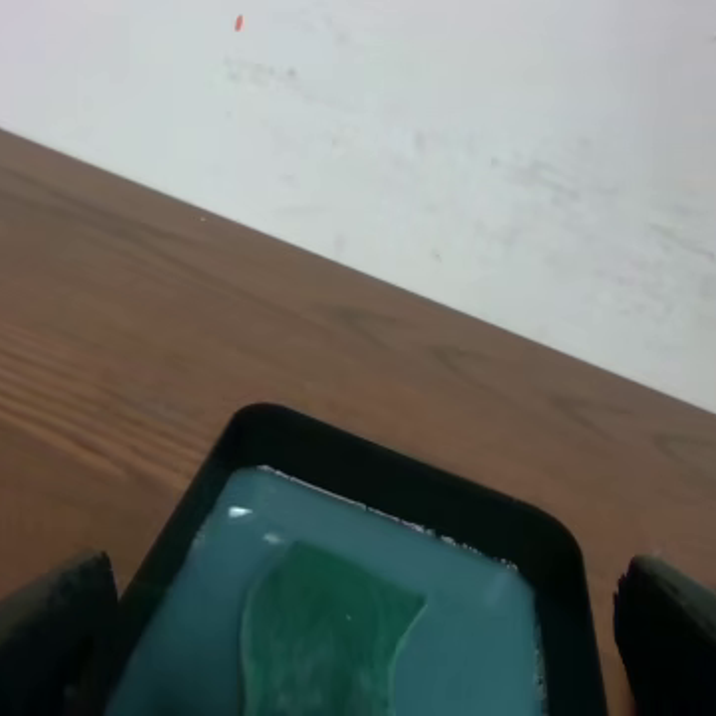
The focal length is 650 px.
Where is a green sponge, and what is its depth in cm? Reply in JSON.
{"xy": [327, 619], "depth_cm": 27.7}
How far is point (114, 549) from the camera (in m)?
0.28
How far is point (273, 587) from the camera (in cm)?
28.1
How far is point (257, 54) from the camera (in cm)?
52.2
